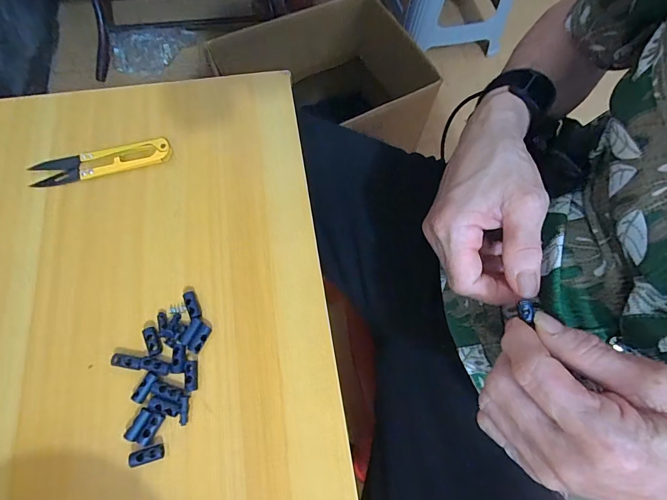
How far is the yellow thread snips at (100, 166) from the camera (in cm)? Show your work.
Edge pixels: (30, 184), (171, 156)
True size ≈ 11.2 cm
Apparent size = √((171 - 30)² + (184 - 156)²) = 144 px
Focal length ≈ 370 px
Depth = focal length × true size / apparent size = 370 × 11.2 / 144 = 28.8 cm
